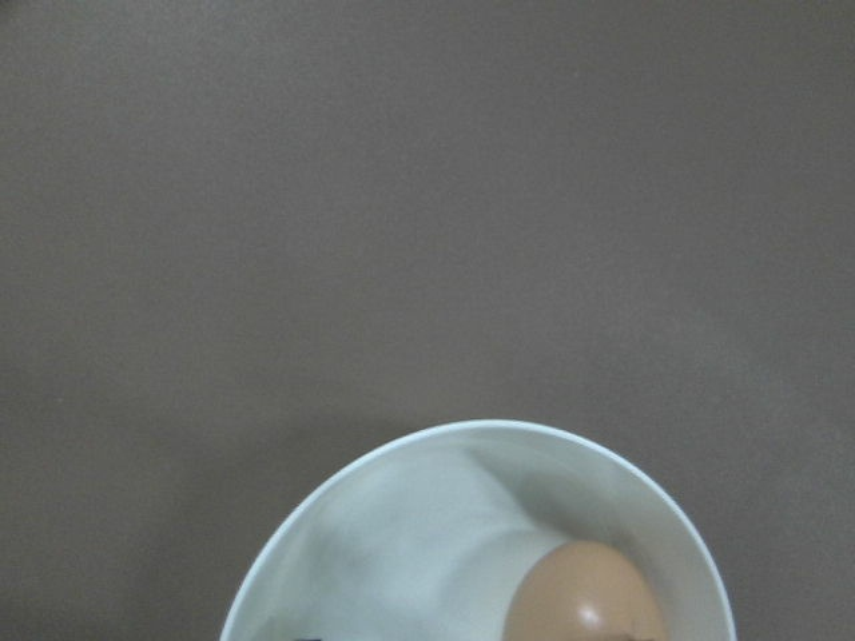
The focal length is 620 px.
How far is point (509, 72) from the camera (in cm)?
19.4
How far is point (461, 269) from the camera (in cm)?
18.8
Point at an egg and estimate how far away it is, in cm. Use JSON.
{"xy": [583, 593], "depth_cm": 15.9}
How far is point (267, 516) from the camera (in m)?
0.175
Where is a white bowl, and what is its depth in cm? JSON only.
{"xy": [414, 546], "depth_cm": 17.7}
